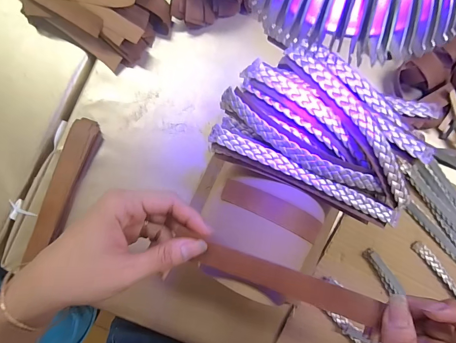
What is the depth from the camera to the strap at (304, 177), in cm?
25.5
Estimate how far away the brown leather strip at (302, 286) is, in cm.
23.1
